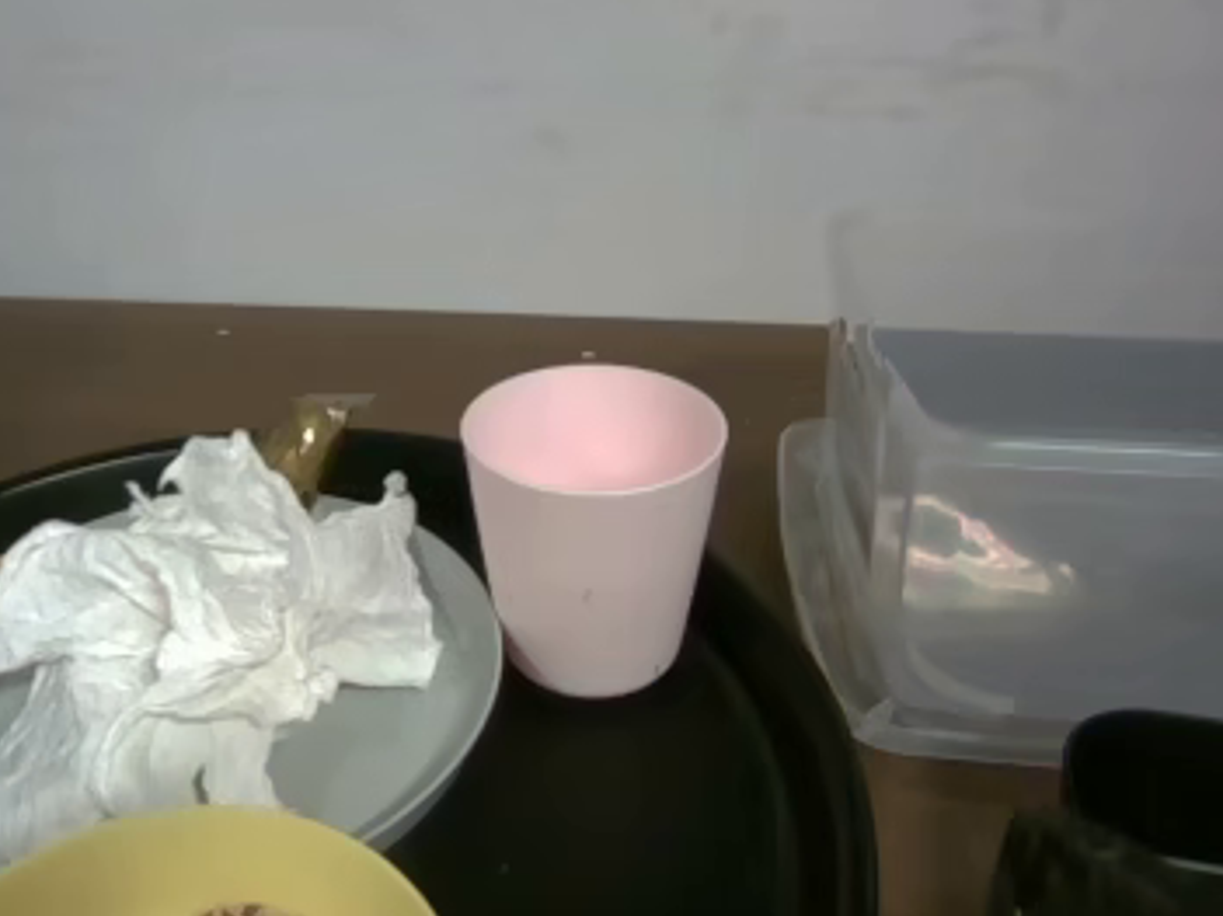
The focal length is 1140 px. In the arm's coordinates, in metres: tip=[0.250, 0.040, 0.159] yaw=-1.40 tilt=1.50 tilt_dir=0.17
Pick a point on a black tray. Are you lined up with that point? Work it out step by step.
Black tray: at (639, 855)
Spot straight below the gripper: below the image
Offset right in the image ~ 0.043 m
Offset up in the image ~ 0.145 m
Image right, in the arm's axes = (cos(yaw), sin(yaw)) = (cos(-1.40), sin(-1.40)) = (0.170, -0.985)
Image up, in the arm's axes = (-sin(yaw), cos(yaw)) = (0.985, 0.170)
Move = offset right * image right + offset up * image up = 0.043 * (0.170, -0.985) + 0.145 * (0.985, 0.170) = (0.150, -0.018) m
Target = tip + move = (0.250, 0.040) + (0.150, -0.018) = (0.400, 0.022) m
Distance to move = sqrt(0.150**2 + (-0.018)**2) = 0.151 m
Lined up (within 0.02 m)? 0.151 >= 0.02, so no
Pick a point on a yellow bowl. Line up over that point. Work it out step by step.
Yellow bowl: at (113, 889)
Spot straight below the gripper: below the image
Offset right in the image ~ -0.082 m
Offset up in the image ~ 0.107 m
Image right, in the arm's axes = (cos(yaw), sin(yaw)) = (cos(-1.40), sin(-1.40)) = (0.170, -0.985)
Image up, in the arm's axes = (-sin(yaw), cos(yaw)) = (0.985, 0.170)
Move = offset right * image right + offset up * image up = -0.082 * (0.170, -0.985) + 0.107 * (0.985, 0.170) = (0.091, 0.099) m
Target = tip + move = (0.250, 0.040) + (0.091, 0.099) = (0.341, 0.139) m
Distance to move = sqrt(0.091**2 + 0.099**2) = 0.134 m
Lined up before moving (within 0.02 m)? 0.134 >= 0.02, so no
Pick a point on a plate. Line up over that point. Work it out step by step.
Plate: at (367, 761)
Spot straight below the gripper: below the image
Offset right in the image ~ -0.031 m
Offset up in the image ~ 0.178 m
Image right, in the arm's axes = (cos(yaw), sin(yaw)) = (cos(-1.40), sin(-1.40)) = (0.170, -0.985)
Image up, in the arm's axes = (-sin(yaw), cos(yaw)) = (0.985, 0.170)
Move = offset right * image right + offset up * image up = -0.031 * (0.170, -0.985) + 0.178 * (0.985, 0.170) = (0.170, 0.061) m
Target = tip + move = (0.250, 0.040) + (0.170, 0.061) = (0.420, 0.101) m
Distance to move = sqrt(0.170**2 + 0.061**2) = 0.181 m
Lined up before moving (within 0.02 m)? 0.181 >= 0.02, so no
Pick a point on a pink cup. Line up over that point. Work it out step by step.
Pink cup: at (590, 437)
Spot straight below the gripper: below the image
Offset right in the image ~ 0.041 m
Offset up in the image ~ 0.256 m
Image right, in the arm's axes = (cos(yaw), sin(yaw)) = (cos(-1.40), sin(-1.40)) = (0.170, -0.985)
Image up, in the arm's axes = (-sin(yaw), cos(yaw)) = (0.985, 0.170)
Move = offset right * image right + offset up * image up = 0.041 * (0.170, -0.985) + 0.256 * (0.985, 0.170) = (0.259, 0.003) m
Target = tip + move = (0.250, 0.040) + (0.259, 0.003) = (0.509, 0.043) m
Distance to move = sqrt(0.259**2 + 0.003**2) = 0.259 m
Lined up before moving (within 0.02 m)? 0.259 >= 0.02, so no
